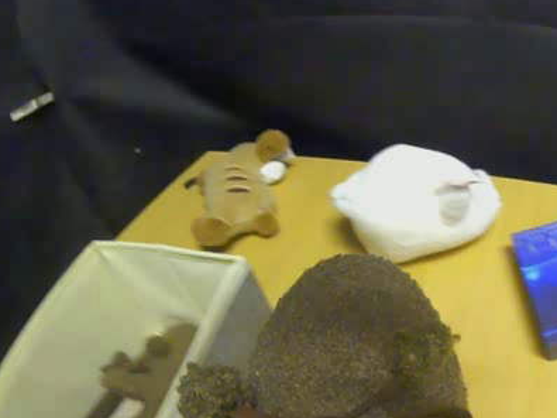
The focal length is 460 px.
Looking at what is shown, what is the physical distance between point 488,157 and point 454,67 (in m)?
0.19

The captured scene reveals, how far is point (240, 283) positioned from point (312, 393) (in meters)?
0.22

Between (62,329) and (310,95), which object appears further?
(310,95)

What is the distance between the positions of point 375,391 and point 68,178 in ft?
3.62

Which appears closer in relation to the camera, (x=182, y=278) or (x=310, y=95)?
(x=182, y=278)

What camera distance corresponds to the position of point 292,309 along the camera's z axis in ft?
0.55

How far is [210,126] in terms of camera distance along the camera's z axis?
98.3 cm

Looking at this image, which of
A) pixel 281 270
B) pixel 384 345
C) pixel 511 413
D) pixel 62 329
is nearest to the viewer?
pixel 384 345

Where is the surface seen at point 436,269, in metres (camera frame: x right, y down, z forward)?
(0.185, 0.081, 0.519)

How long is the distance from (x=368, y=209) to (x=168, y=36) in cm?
63.7

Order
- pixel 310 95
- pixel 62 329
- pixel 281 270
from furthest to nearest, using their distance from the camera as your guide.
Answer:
pixel 310 95 → pixel 281 270 → pixel 62 329

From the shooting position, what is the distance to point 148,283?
45.2 cm

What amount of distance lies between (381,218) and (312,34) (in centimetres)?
41.3

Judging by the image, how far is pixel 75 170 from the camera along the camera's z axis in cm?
108.1

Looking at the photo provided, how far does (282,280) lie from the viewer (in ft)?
1.88

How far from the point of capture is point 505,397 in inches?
13.84

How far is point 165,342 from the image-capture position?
0.47 meters

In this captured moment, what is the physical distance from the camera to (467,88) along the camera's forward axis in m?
0.65

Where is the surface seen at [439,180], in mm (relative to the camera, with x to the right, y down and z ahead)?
(172, -38, 483)

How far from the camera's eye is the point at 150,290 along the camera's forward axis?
46.0 centimetres

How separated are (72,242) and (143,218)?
380 millimetres

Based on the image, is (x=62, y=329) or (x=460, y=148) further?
(x=460, y=148)

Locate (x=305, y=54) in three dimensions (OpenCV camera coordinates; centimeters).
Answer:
(2.6, -29.7, 75.1)
